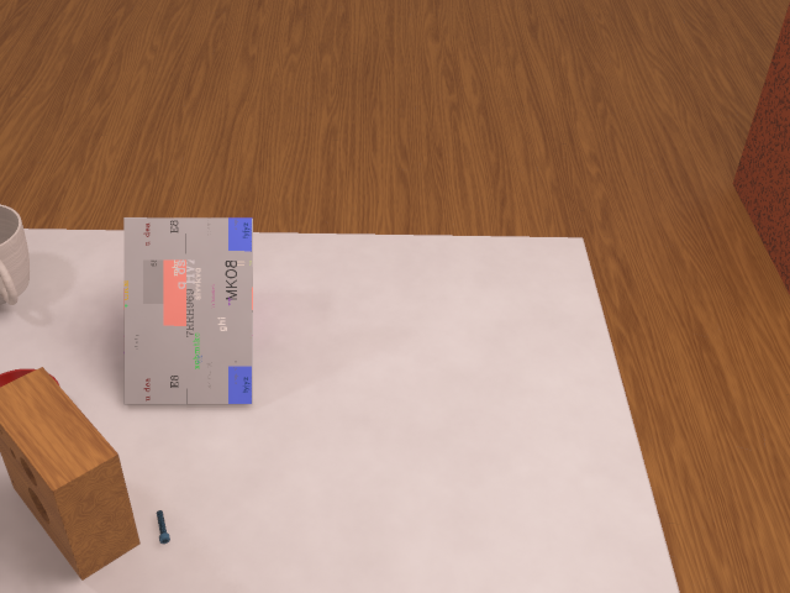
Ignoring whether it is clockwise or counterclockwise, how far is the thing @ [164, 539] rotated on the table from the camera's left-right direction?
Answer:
~71 degrees.
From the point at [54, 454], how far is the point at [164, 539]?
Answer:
~13.6 centimetres.
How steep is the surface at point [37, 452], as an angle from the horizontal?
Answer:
~0 degrees.
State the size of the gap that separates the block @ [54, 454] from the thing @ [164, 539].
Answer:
~1.6 centimetres.
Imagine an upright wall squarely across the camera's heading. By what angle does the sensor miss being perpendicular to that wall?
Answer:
~49 degrees.
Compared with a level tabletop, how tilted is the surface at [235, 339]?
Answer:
~51 degrees.
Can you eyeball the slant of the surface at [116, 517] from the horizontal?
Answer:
~90 degrees.
